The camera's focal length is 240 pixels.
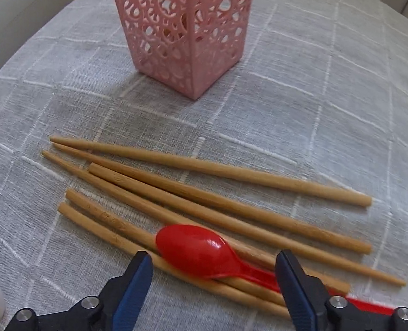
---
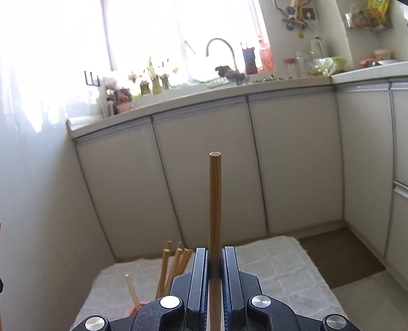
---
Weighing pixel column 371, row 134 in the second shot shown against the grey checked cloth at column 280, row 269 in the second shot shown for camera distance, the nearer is the grey checked cloth at column 280, row 269 in the second shot shown.
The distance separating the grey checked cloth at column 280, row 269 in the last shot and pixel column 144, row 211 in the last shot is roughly 70.1 cm.
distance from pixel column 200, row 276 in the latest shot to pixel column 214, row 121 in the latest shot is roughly 90.0 cm
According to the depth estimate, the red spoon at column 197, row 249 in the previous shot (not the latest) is 11.6 cm from the camera.
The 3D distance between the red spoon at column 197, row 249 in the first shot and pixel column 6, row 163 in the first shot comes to 17.9 cm.
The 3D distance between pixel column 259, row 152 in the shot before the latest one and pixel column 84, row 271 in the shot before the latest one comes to 13.4 cm.
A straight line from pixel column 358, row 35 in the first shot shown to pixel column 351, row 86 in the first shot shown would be 9.9 cm long.
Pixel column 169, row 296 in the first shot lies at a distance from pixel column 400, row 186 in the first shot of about 18.3 cm.
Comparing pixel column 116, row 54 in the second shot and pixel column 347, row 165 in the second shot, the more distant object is pixel column 116, row 54 in the second shot.
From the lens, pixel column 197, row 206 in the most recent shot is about 103.4 cm away.
